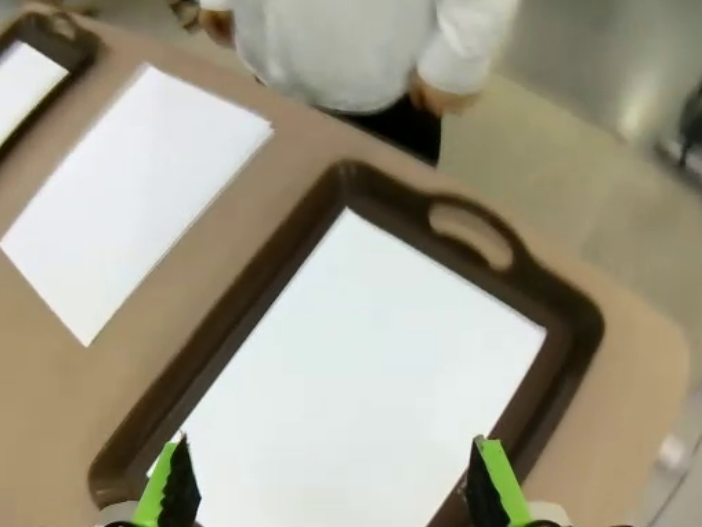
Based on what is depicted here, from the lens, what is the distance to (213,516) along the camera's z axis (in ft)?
1.18

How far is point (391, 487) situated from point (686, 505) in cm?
127.6

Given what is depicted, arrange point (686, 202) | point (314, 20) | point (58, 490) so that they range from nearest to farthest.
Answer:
point (58, 490) < point (314, 20) < point (686, 202)

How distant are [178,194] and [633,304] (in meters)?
0.46

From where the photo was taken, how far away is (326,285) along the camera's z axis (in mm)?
433

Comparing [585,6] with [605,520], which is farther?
[585,6]

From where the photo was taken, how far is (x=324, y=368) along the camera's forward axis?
1.325ft

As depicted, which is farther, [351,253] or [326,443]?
[351,253]

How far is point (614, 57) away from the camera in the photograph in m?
1.66

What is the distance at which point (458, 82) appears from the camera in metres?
0.58

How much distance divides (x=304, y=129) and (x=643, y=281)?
48.04 inches

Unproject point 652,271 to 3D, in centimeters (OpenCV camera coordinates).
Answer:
(90.9, 1.1, 131.2)

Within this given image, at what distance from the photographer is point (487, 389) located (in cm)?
38.5

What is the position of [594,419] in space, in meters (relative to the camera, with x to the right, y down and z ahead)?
(0.208, 0.128, 0.373)

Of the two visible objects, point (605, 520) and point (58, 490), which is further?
point (58, 490)

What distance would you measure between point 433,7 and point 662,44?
1.82m

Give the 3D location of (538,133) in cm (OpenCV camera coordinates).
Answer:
(61.4, -43.1, 152.5)

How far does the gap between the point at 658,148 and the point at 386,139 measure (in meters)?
1.25

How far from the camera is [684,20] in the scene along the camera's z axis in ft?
5.76

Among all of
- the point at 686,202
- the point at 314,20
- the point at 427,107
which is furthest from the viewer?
the point at 686,202

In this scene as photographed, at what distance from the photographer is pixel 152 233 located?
48.0 centimetres

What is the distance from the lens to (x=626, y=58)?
5.429ft

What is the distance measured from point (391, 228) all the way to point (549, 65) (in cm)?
155.5
